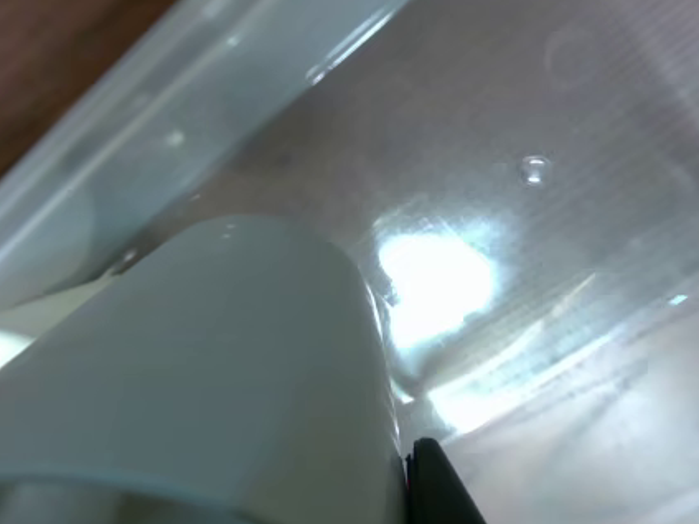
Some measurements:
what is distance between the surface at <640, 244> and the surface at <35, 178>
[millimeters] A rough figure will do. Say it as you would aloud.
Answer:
Two hundred fifty-three millimetres
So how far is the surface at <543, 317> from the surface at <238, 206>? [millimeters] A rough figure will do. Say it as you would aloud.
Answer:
One hundred thirty-eight millimetres
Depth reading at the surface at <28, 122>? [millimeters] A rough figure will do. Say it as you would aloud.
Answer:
Two hundred twenty-six millimetres
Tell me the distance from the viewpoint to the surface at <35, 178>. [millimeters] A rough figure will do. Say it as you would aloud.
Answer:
Two hundred thirty-two millimetres
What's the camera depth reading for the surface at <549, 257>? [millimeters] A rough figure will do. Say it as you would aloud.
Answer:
Two hundred eighteen millimetres
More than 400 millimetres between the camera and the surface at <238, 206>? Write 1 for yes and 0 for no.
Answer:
0
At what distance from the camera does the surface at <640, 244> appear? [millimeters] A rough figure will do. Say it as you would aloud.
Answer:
Two hundred thirteen millimetres
